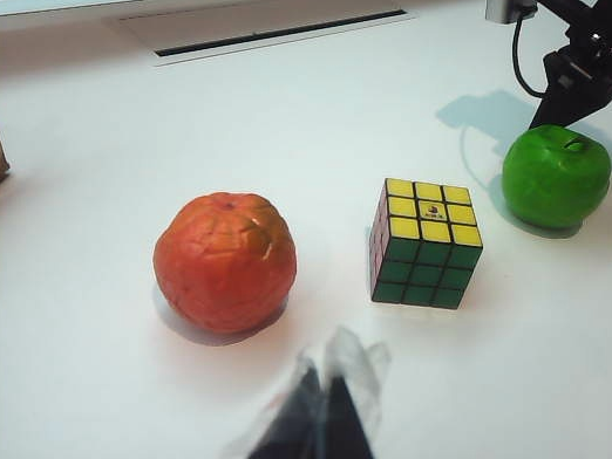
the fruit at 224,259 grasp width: 7.2 centimeters
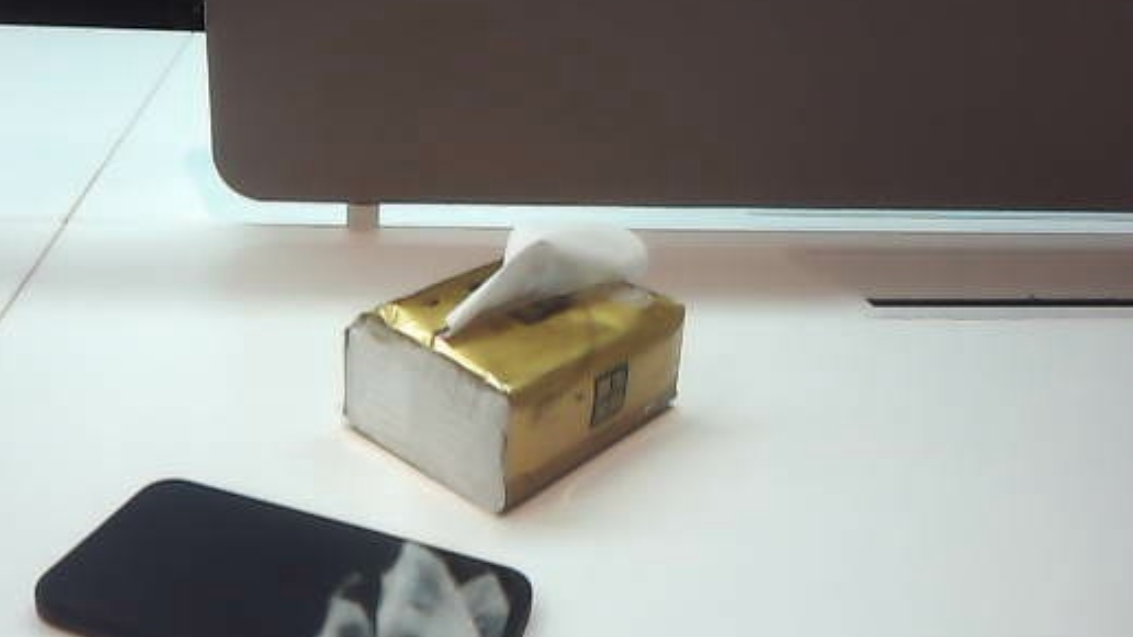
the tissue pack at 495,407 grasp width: 9.1 centimeters
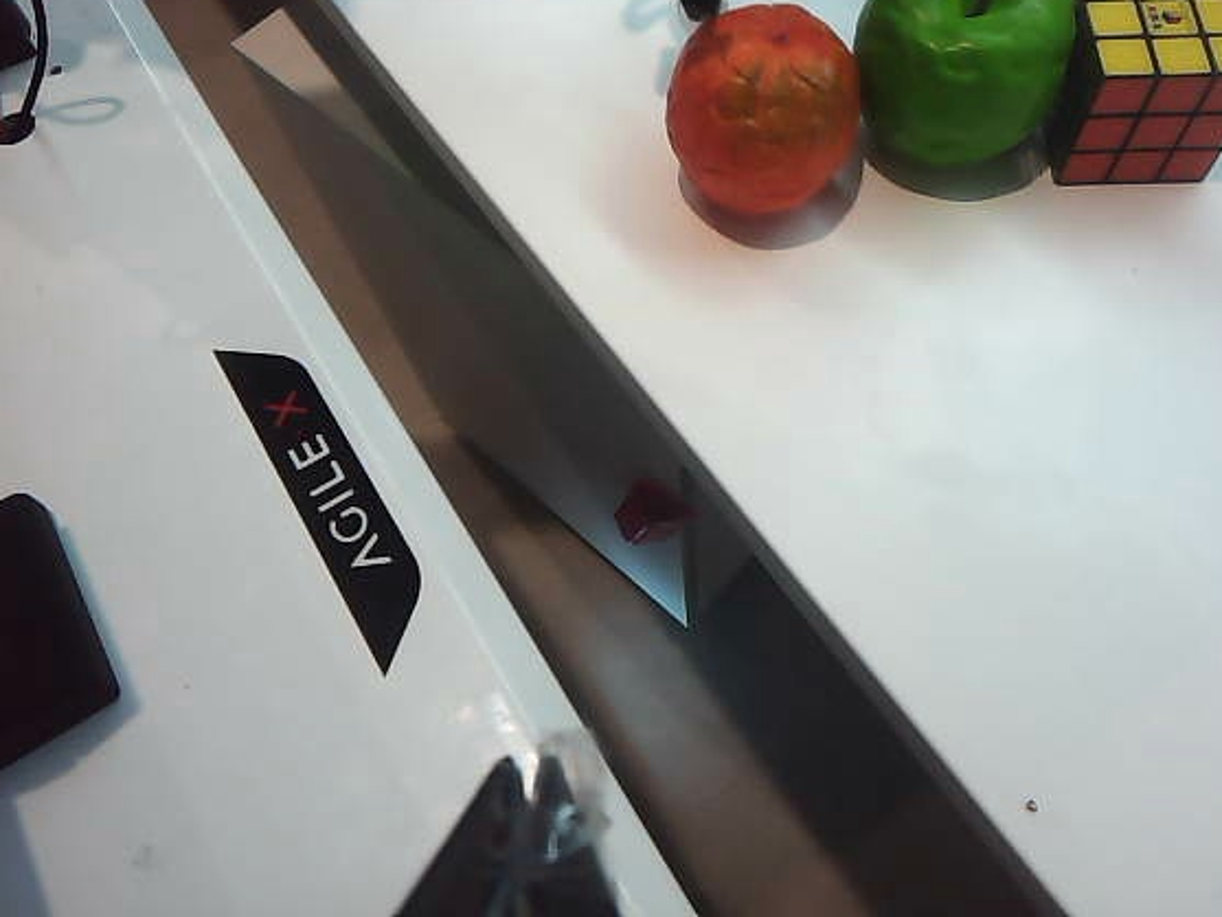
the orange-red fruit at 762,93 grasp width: 6.8 centimeters
